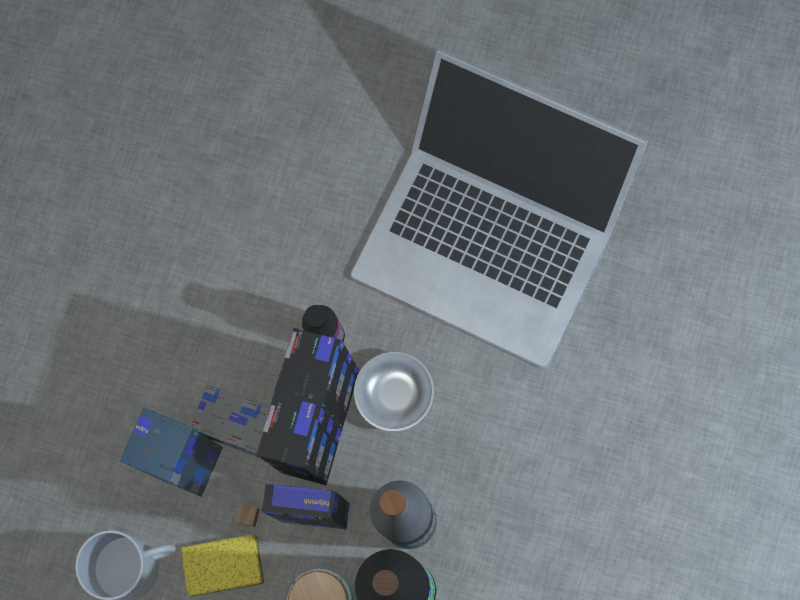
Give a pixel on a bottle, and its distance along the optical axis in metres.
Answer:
[394, 578], 1.905 metres

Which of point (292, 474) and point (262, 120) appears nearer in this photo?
point (292, 474)

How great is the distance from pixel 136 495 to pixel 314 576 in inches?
12.95

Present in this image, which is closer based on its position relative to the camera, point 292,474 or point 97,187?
point 292,474

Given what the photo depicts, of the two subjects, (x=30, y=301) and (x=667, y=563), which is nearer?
(x=667, y=563)

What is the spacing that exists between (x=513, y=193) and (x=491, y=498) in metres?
0.433

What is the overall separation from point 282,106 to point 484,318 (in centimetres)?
43.7

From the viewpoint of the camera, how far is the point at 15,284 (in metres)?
2.342

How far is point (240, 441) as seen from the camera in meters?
2.199

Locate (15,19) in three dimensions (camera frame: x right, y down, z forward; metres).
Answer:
(-0.579, -0.422, 2.429)

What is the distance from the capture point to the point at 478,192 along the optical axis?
7.562 ft

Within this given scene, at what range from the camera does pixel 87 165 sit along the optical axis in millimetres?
2372

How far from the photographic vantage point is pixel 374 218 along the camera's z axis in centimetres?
232.2

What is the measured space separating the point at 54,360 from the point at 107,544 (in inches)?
10.89

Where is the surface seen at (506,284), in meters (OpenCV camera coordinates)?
(0.150, -0.022, 2.274)

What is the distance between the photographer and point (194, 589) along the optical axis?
7.233 feet

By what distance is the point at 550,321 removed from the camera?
2.259m

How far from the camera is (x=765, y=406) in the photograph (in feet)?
7.295
